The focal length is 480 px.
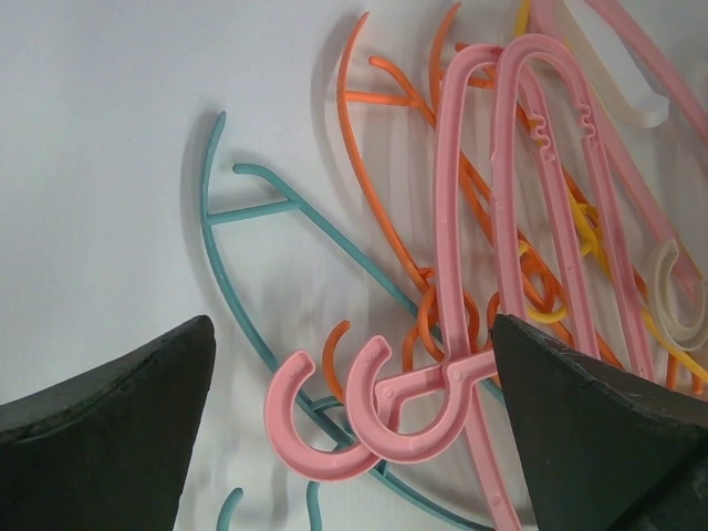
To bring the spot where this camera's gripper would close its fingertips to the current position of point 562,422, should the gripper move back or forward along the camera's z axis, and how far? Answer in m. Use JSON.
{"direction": "back", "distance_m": 0.050}

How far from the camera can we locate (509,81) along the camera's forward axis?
0.332 meters

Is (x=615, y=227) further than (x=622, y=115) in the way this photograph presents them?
No

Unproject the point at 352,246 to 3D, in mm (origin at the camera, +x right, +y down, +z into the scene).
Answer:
(-1, -13, 316)

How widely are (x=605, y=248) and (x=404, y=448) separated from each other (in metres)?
0.209

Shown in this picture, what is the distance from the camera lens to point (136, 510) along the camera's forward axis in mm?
97

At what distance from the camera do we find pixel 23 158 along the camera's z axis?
28.0cm

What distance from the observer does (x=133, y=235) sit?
0.949 feet

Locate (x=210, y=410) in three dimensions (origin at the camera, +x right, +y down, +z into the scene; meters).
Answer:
(-0.086, 0.087, 0.286)

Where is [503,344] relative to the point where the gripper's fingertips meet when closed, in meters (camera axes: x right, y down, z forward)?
(0.044, 0.005, -0.011)

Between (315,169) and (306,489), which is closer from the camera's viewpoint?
(306,489)

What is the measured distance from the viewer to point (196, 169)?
0.304 metres

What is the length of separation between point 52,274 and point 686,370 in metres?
0.457

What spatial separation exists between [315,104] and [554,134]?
188mm

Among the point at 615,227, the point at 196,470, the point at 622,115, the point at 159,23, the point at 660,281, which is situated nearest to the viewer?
the point at 196,470

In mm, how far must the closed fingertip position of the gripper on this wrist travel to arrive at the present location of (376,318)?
172

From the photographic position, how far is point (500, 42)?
1.242 ft

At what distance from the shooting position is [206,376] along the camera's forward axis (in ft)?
0.466

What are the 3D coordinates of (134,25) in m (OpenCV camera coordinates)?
(-0.142, -0.155, 0.308)

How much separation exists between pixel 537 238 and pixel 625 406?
298 mm

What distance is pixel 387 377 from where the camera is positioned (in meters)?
0.287

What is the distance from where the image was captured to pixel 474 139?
358 mm

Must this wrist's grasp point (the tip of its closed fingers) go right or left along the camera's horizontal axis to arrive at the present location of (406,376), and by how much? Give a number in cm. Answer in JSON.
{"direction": "right", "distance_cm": 3.2}

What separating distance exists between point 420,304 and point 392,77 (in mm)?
169

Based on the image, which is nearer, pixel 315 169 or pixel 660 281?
pixel 315 169

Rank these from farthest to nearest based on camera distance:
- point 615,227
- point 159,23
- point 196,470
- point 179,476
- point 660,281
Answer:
1. point 660,281
2. point 615,227
3. point 159,23
4. point 196,470
5. point 179,476

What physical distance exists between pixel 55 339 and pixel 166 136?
0.452 ft
